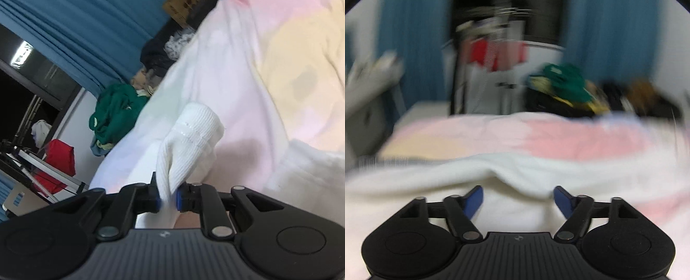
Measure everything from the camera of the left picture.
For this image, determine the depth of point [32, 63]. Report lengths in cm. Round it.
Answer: Somewhere near 127 centimeters.
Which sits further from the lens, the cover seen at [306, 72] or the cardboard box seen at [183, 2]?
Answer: The cardboard box, by depth.
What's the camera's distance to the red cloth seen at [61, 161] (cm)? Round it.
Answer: 111 centimeters.
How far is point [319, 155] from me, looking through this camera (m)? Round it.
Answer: Approximately 0.13 meters.
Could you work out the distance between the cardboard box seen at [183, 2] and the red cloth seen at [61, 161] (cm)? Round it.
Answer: I get 143 centimeters.
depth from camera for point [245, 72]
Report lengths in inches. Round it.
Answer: Looks like 10 inches.
